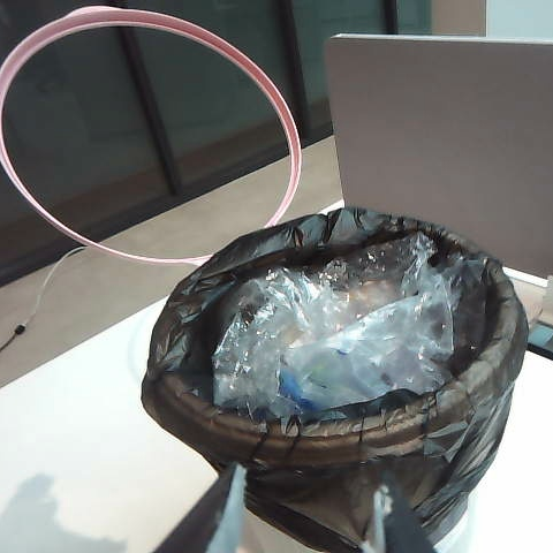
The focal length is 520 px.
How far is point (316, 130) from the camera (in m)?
3.775
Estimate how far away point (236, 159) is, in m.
3.379
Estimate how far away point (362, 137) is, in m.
0.860
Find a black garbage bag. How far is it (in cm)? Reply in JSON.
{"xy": [317, 466], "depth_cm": 25.8}
